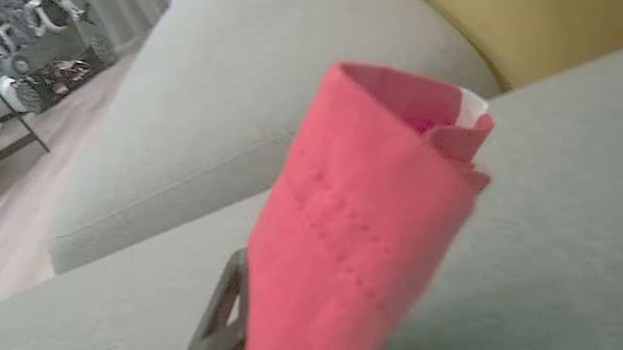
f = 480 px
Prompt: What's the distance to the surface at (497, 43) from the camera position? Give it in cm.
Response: Depth: 52.0 centimetres.

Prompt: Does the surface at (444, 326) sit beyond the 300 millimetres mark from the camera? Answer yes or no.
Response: no

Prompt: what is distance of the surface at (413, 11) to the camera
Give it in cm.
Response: I'd say 59.6 centimetres.

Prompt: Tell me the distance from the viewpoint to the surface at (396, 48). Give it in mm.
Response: 534 millimetres or so.

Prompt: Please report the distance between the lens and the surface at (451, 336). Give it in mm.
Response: Maybe 189 millimetres.

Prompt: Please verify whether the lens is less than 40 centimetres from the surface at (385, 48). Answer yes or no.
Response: no

